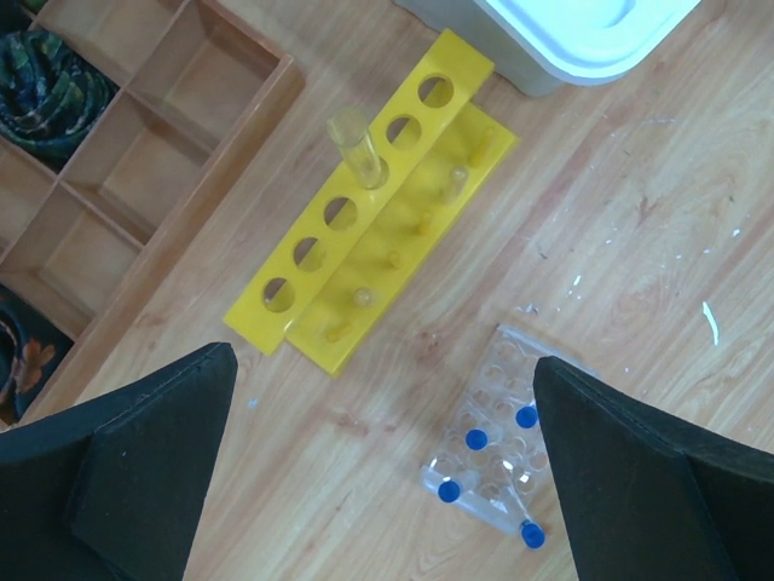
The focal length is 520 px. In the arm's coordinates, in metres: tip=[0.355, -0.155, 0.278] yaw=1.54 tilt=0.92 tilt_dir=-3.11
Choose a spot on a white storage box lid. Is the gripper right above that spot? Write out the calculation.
White storage box lid: at (587, 36)
Going straight down, the gripper lands at: (412, 335)
Offset right in the picture: about 0.085 m
Offset up in the picture: about 0.149 m
Picture right, in the arm's axes = (cos(yaw), sin(yaw)) = (cos(1.54), sin(1.54)) = (0.031, 1.000)
Picture up, in the arm's axes = (-sin(yaw), cos(yaw)) = (-1.000, 0.031)
Move = offset right * picture right + offset up * picture up = 0.085 * (0.031, 1.000) + 0.149 * (-1.000, 0.031) = (-0.146, 0.090) m
New position = tip + move = (0.355, -0.155) + (-0.146, 0.090) = (0.209, -0.065) m
Distance to move = sqrt((-0.146)^2 + 0.090^2) = 0.172 m
Lined up (within 0.02 m)? 0.172 >= 0.02, so no
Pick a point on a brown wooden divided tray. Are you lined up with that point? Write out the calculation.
Brown wooden divided tray: at (74, 235)
Going straight down, the gripper lands at: (412, 335)
Offset right in the picture: about -0.276 m
Offset up in the picture: about 0.076 m
Picture right, in the arm's axes = (cos(yaw), sin(yaw)) = (cos(1.54), sin(1.54)) = (0.031, 1.000)
Picture up, in the arm's axes = (-sin(yaw), cos(yaw)) = (-1.000, 0.031)
Move = offset right * picture right + offset up * picture up = -0.276 * (0.031, 1.000) + 0.076 * (-1.000, 0.031) = (-0.085, -0.274) m
New position = tip + move = (0.355, -0.155) + (-0.085, -0.274) = (0.270, -0.429) m
Distance to move = sqrt((-0.085)^2 + (-0.274)^2) = 0.287 m
Lined up (within 0.02 m)? 0.287 >= 0.02, so no
